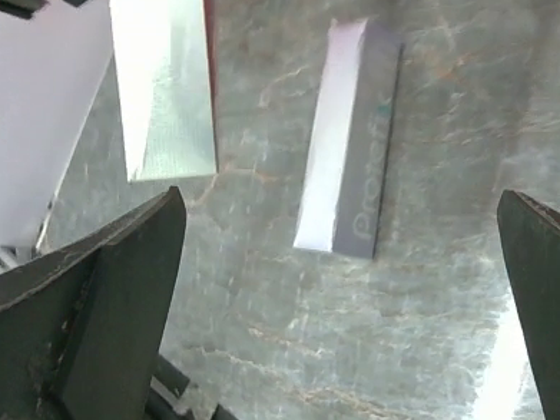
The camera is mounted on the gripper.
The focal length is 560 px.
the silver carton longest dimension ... 0.168m.
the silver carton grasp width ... 0.058m.
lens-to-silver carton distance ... 0.387m.
